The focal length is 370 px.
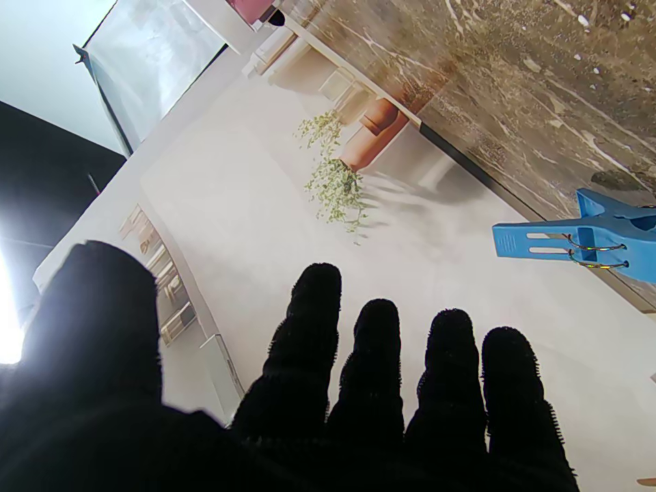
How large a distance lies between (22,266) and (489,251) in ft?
10.87

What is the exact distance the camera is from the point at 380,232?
0.73 metres

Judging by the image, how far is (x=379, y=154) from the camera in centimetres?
78.0

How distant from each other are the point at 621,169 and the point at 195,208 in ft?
3.15

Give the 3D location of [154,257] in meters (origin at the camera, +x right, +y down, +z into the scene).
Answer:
(-0.487, 0.034, 1.063)

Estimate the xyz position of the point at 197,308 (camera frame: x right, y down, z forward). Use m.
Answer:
(-0.321, 0.154, 0.926)

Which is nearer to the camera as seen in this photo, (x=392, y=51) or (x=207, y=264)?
(x=392, y=51)

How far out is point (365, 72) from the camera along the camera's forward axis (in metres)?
0.67

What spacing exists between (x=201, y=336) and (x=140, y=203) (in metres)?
0.51

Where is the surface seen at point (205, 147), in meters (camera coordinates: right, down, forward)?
(-0.348, -0.280, 1.078)

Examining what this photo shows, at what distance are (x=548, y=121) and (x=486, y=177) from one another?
0.34 m

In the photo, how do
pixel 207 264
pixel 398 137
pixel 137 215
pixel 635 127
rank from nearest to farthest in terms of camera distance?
1. pixel 635 127
2. pixel 398 137
3. pixel 207 264
4. pixel 137 215

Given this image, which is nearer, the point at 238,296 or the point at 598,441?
the point at 598,441

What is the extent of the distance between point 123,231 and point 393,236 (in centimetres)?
87.6

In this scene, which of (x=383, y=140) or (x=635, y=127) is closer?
(x=635, y=127)

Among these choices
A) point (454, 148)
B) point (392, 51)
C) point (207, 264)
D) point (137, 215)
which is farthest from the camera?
point (137, 215)

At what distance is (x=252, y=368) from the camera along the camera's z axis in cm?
79.6

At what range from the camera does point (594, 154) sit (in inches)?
10.68

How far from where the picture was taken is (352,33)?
1.711ft

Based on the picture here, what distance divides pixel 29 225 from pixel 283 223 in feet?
9.98

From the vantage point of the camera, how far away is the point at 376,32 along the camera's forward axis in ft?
1.43

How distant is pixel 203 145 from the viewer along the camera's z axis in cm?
108.3

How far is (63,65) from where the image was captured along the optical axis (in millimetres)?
2909
